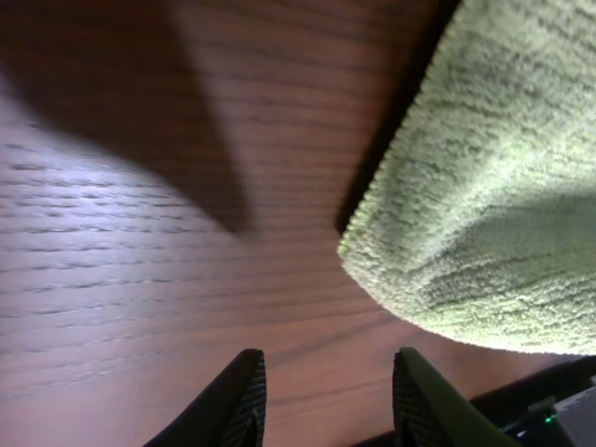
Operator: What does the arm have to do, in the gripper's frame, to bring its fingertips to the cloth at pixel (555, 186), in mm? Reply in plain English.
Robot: About 81 mm to the right, 23 mm up and 59 mm forward.
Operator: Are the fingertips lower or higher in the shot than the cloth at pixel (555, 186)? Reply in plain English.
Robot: The fingertips are lower in the shot.
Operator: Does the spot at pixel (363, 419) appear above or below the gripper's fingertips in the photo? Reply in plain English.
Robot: In the photo, the spot at pixel (363, 419) is below the gripper's fingertips.
